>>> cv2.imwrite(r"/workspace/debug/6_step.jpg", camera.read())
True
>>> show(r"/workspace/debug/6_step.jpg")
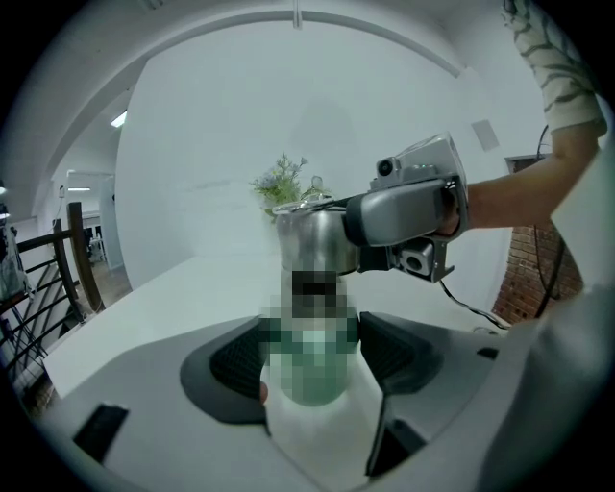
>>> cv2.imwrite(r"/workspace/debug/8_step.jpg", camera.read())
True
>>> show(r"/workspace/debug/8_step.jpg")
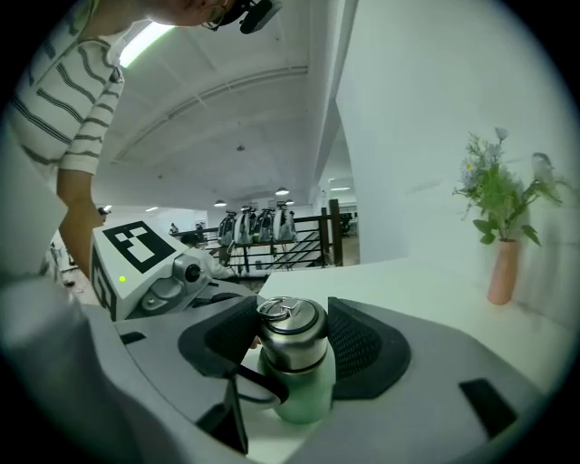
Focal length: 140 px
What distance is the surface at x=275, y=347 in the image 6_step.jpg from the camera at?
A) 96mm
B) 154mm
A
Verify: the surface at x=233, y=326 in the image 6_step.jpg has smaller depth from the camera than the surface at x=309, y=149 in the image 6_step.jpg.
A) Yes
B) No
A
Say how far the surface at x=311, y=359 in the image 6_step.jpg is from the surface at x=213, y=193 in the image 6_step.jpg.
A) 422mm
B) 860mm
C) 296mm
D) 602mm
D
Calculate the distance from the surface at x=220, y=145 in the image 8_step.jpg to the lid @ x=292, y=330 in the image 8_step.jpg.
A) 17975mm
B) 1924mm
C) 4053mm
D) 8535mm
C
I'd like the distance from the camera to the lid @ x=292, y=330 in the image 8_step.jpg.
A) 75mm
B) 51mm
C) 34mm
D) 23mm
A
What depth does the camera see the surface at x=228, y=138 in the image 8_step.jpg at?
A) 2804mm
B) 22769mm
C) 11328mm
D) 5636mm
A
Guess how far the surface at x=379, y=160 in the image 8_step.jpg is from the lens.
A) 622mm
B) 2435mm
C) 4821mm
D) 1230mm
A
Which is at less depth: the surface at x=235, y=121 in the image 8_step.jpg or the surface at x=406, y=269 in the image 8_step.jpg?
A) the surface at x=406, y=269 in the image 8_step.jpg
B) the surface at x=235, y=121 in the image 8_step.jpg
A
